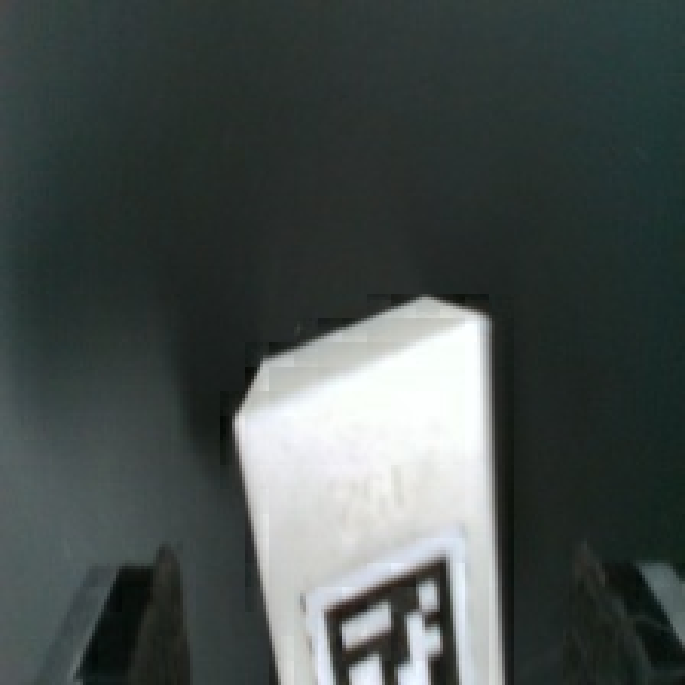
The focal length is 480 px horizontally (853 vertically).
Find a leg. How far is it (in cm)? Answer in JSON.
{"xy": [374, 490], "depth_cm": 7.1}
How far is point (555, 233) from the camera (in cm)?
10.2
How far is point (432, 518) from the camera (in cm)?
7.3
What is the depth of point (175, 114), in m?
0.09
